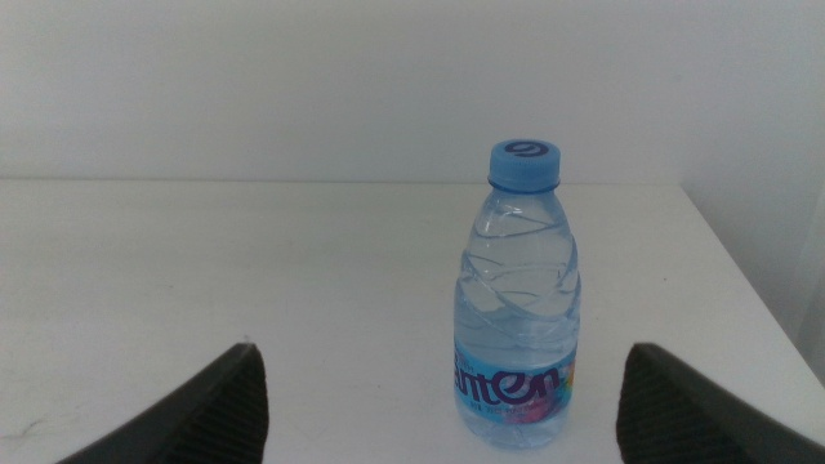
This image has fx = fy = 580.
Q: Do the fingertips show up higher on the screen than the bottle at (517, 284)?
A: No.
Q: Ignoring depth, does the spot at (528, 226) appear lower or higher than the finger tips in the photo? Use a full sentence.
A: The spot at (528, 226) is higher in the photo.
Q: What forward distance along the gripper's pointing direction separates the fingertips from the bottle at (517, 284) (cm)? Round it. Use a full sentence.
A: The bottle at (517, 284) lies ahead of the gripper tips, along the gripper axis, by 14 centimeters.
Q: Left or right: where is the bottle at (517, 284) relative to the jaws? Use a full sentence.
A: Relative to the gripper, the bottle at (517, 284) is on the right.
